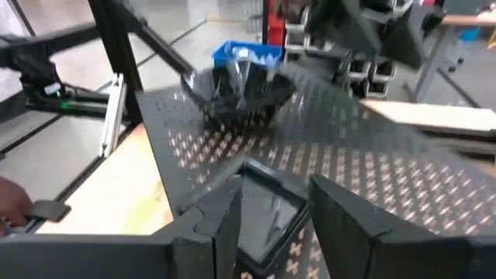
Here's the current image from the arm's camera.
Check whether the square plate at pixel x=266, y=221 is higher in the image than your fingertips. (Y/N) N
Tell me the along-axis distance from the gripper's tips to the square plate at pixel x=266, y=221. about 3.9cm
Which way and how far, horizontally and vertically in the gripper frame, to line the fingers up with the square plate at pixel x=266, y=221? right 0.1cm, then down 5.1cm
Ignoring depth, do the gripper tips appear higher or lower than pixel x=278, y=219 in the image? higher
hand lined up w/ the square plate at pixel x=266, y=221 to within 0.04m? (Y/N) N
